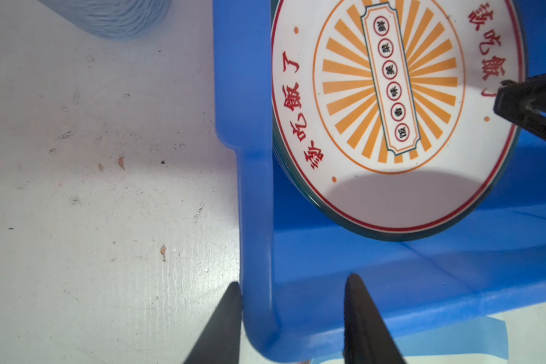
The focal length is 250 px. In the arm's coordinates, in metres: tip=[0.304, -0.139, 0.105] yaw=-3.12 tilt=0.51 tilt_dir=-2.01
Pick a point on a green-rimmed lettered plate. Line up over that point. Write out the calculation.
Green-rimmed lettered plate: at (396, 198)
Where the gripper would land: (274, 299)
Gap right in the picture ≈ 0.102 m
Gap up in the picture ≈ 0.021 m
Picture right, in the arm's axes = (cos(yaw), sin(yaw)) = (cos(-3.12), sin(-3.12)) = (-1.000, -0.022)
Picture up, in the arm's axes = (-sin(yaw), cos(yaw)) = (0.022, -1.000)
Move = gap right × picture right + gap up × picture up = 0.102 × (-1.000, -0.022) + 0.021 × (0.022, -1.000) = (-0.102, -0.023) m
New position = tip + move = (0.304, -0.139) + (-0.102, -0.023) = (0.202, -0.162) m
Length of the move = √((-0.102)² + (-0.023)²) = 0.105 m
Lined up to begin with (within 0.02 m)? 0.105 ≥ 0.02, so no
